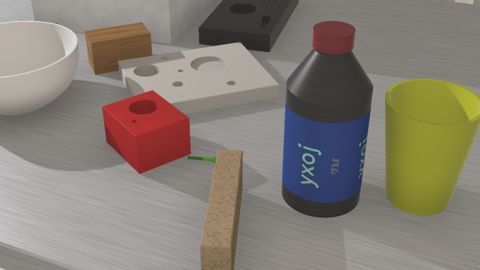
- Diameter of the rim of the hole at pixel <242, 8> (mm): 38 mm
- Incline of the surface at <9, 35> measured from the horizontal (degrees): 84 deg
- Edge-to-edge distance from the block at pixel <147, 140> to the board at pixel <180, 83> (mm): 9 mm
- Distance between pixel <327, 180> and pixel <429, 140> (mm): 80 mm
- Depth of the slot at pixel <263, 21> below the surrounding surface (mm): 8 mm
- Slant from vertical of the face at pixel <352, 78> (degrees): 33 deg
